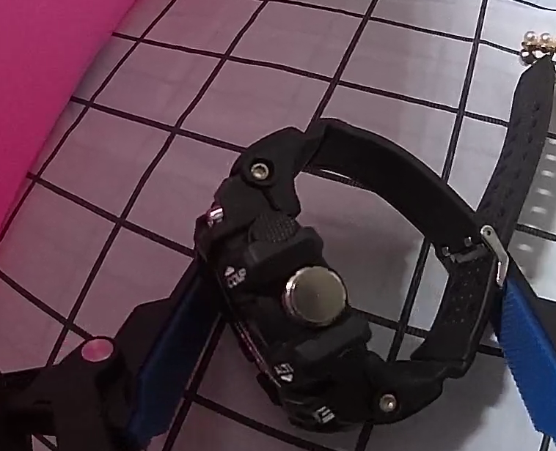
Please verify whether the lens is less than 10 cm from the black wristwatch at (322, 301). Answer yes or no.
yes
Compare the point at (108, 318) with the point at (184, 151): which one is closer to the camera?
I'd say the point at (108, 318).
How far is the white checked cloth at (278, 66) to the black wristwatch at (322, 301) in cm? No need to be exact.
Close to 11 cm.
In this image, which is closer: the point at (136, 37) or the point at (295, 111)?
The nearer one is the point at (295, 111).
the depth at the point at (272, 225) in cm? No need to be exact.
The point at (272, 225) sits about 9 cm away.
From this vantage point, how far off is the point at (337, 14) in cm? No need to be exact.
Somewhere near 17 cm.
